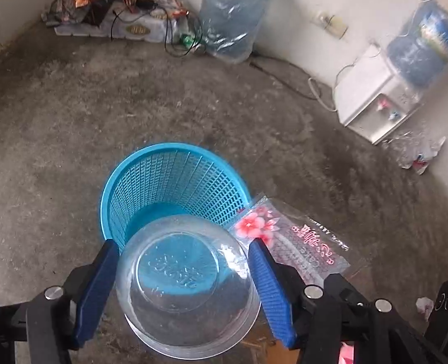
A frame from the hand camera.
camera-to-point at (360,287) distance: 73.2 centimeters
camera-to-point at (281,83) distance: 101.3 centimeters
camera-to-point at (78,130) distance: 59.9 centimeters
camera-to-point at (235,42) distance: 89.1 centimeters
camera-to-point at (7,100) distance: 54.6 centimeters
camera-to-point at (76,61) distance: 69.5 centimeters
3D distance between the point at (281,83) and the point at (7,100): 103.3 centimeters
